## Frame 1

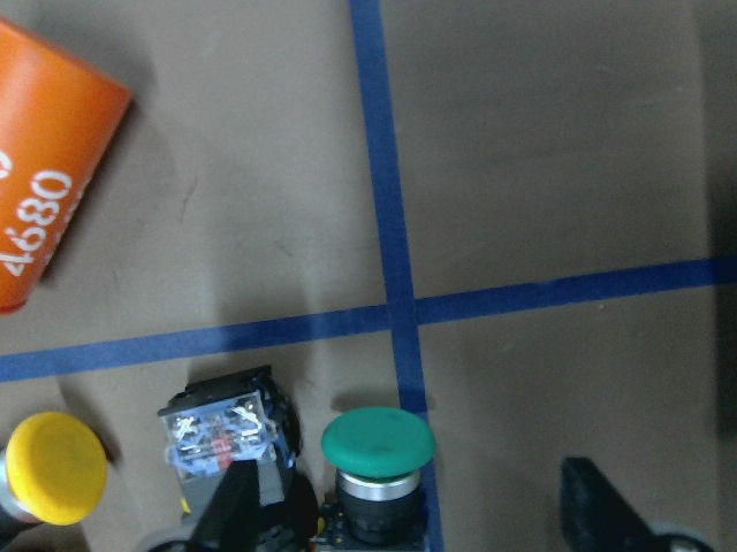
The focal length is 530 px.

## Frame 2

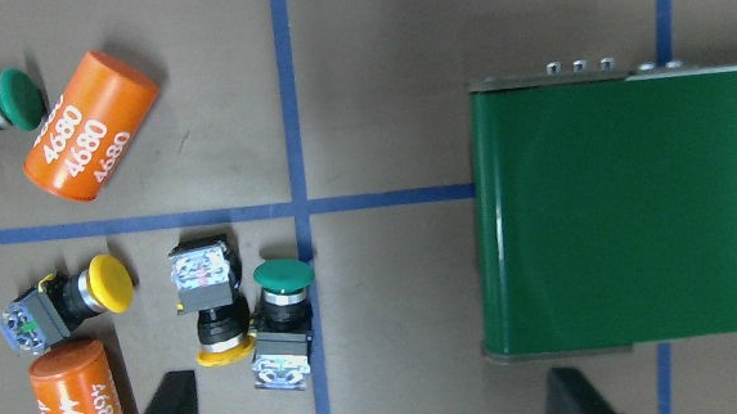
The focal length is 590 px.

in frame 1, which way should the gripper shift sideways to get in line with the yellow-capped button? left
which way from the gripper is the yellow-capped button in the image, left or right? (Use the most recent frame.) left
